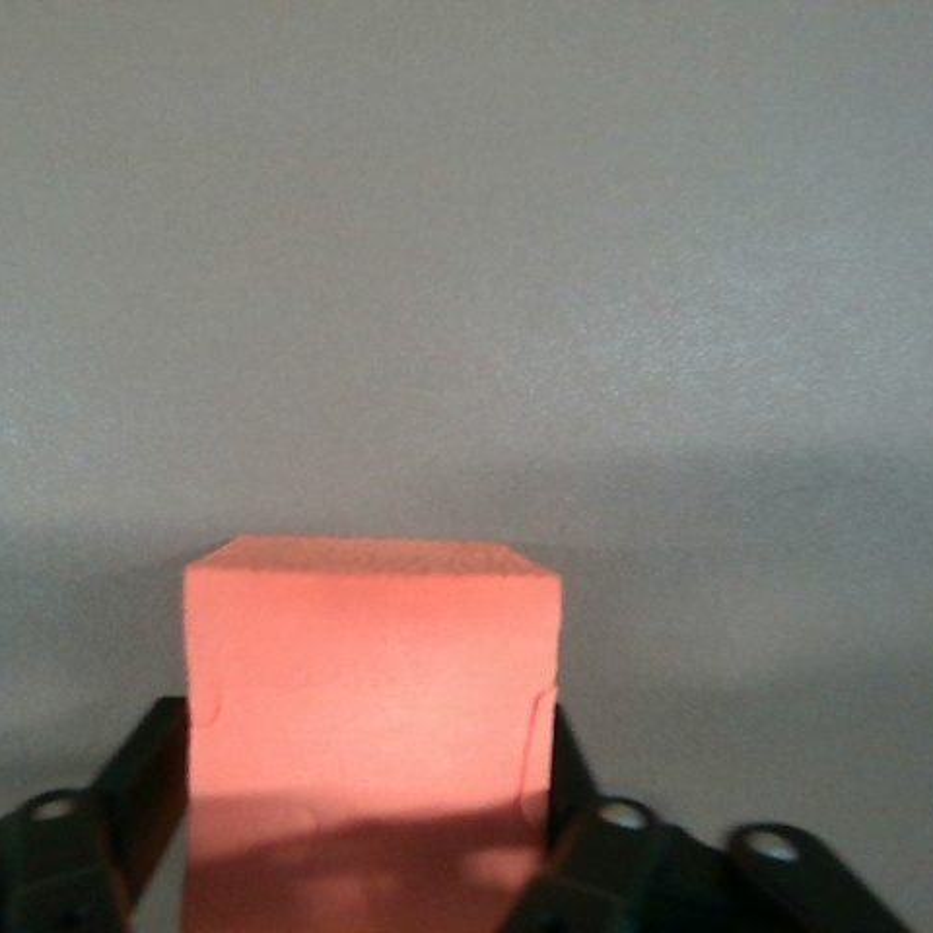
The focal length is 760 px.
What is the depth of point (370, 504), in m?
0.171
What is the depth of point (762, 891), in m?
0.095
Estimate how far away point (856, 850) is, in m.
0.176
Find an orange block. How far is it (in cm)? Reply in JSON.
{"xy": [372, 679], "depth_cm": 11.1}
